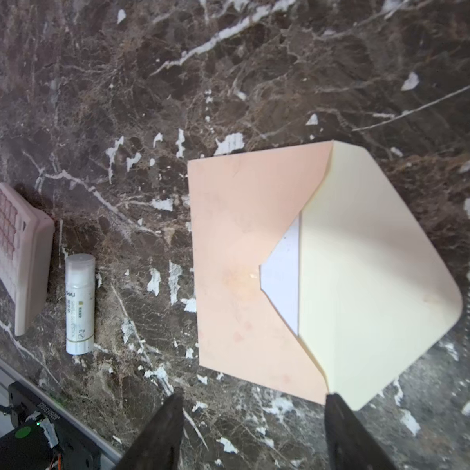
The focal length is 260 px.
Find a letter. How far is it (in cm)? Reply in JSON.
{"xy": [282, 273], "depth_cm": 18.1}
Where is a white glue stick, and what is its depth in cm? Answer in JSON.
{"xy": [78, 302], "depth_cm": 26.3}
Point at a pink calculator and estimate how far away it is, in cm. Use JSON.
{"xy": [20, 257], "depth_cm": 26.8}
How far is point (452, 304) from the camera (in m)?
0.138
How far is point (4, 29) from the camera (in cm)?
29.9
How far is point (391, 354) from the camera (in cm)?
15.6
